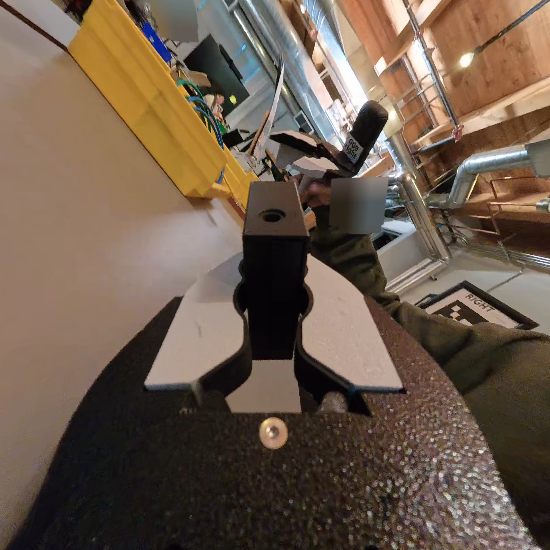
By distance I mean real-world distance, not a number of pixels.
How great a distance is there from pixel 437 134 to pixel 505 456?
13.415ft

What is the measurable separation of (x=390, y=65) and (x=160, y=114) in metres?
4.155

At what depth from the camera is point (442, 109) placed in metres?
3.294

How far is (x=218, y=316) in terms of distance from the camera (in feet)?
0.273

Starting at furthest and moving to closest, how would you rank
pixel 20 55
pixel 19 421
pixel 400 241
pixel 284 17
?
pixel 284 17
pixel 400 241
pixel 20 55
pixel 19 421

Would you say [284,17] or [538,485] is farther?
[284,17]

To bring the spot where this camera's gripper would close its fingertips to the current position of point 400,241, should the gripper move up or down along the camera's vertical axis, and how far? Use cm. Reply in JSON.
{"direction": "up", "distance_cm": 57.2}

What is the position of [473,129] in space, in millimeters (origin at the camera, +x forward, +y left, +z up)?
(2580, -2221, 1622)

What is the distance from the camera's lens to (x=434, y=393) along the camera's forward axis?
60 millimetres

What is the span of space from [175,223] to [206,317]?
26.7cm

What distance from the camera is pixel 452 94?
301.4 cm

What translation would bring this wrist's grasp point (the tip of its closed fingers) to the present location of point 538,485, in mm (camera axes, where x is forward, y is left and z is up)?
(70, -244, -206)

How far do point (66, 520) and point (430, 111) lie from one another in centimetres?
484.5

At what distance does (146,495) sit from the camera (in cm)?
4.1

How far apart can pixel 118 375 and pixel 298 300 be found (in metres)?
0.066

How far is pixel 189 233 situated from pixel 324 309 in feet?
0.955

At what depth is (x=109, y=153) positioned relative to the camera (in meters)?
0.273

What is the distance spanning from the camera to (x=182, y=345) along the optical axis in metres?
0.072

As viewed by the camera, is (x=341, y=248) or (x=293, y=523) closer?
(x=293, y=523)

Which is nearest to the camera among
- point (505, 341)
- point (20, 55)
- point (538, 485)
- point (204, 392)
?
point (204, 392)

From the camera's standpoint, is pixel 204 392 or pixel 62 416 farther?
pixel 62 416

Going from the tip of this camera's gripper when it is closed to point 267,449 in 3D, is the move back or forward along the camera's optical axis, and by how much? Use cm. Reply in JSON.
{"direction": "back", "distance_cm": 9.6}

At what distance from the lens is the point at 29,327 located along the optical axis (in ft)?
0.358

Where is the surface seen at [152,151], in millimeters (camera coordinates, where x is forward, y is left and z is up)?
(385, 204, 206)

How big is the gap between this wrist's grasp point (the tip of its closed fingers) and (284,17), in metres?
6.528

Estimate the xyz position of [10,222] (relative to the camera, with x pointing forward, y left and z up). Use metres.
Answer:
(0.130, 0.149, 0.029)

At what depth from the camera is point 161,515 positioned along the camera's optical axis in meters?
0.039
